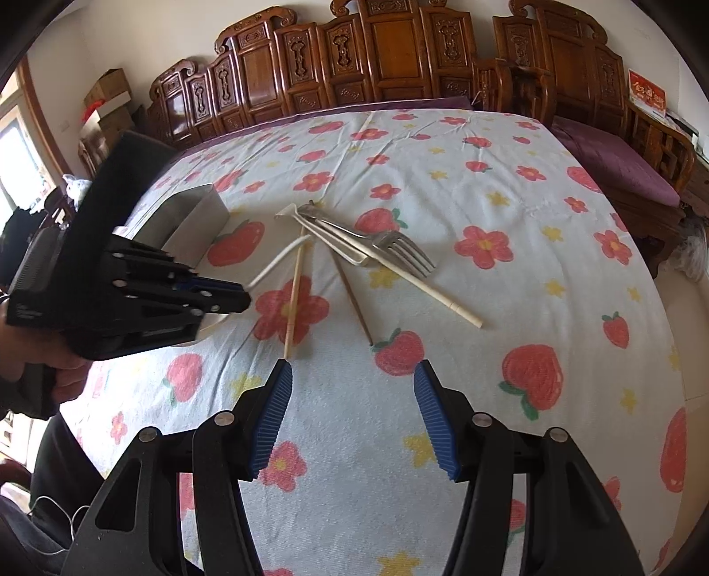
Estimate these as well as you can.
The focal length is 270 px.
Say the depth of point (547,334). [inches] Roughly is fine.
6 inches

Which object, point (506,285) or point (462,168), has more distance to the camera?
point (462,168)

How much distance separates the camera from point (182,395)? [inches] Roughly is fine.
8 inches

